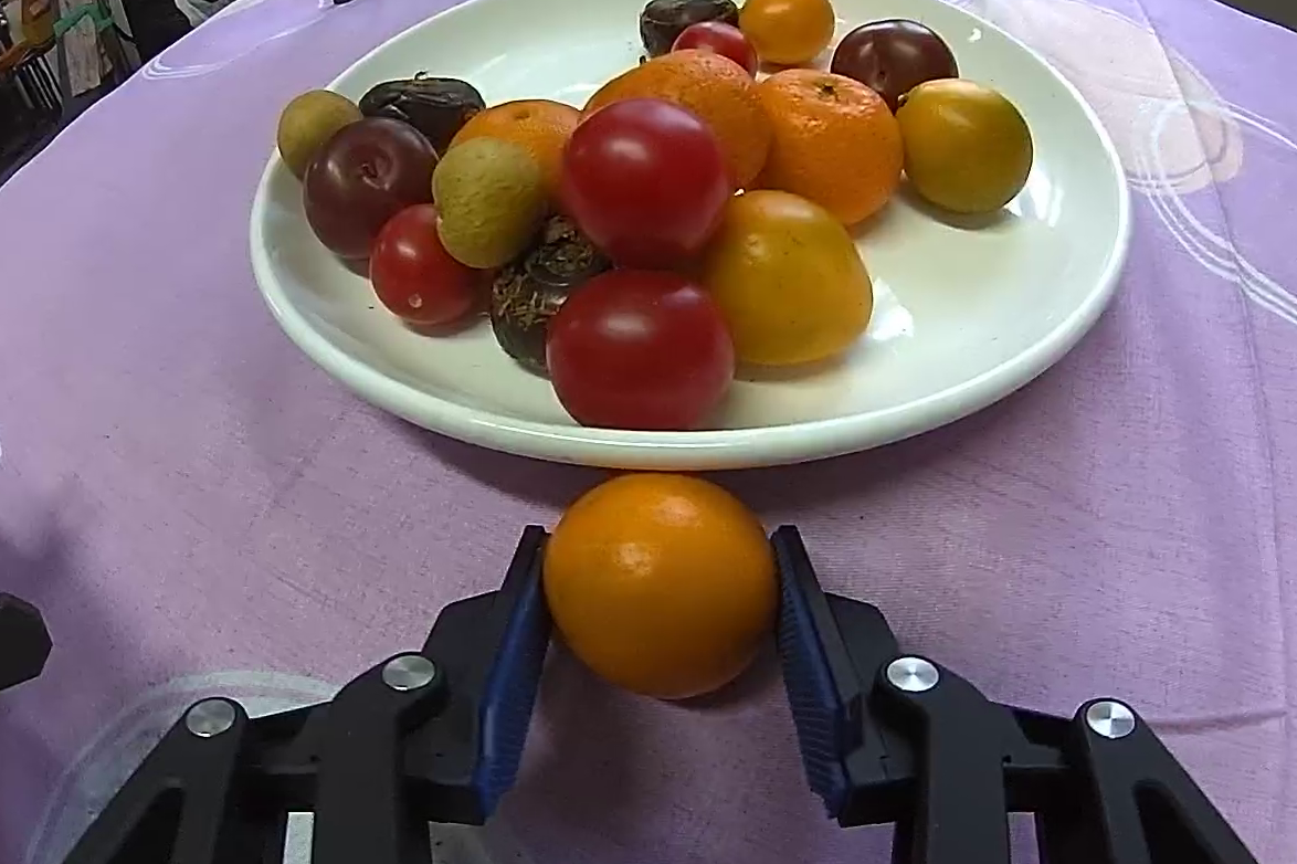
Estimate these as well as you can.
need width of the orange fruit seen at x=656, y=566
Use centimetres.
About 3.6 cm.
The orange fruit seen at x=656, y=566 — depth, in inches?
About 3.7 in.
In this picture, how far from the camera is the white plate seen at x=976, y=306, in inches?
About 6.0 in.
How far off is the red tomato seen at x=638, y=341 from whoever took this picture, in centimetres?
About 11.1 cm.
